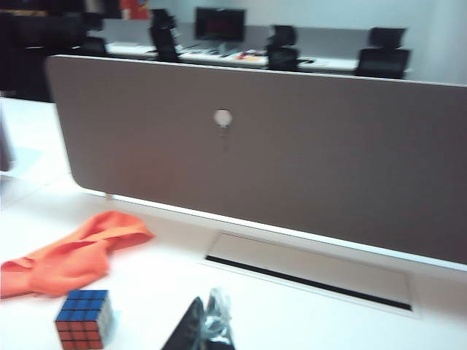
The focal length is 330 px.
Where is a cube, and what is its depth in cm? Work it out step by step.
Pixel: (83, 320)
Edges: (55, 319), (111, 319)
Size in the image = 111 - 55 = 56 px
True size ≈ 7.8 cm
Depth = focal length × true size / size in the image = 330 × 7.8 / 56 = 46.0 cm
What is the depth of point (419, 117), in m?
0.54
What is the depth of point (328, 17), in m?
3.46
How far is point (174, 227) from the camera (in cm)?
74.8
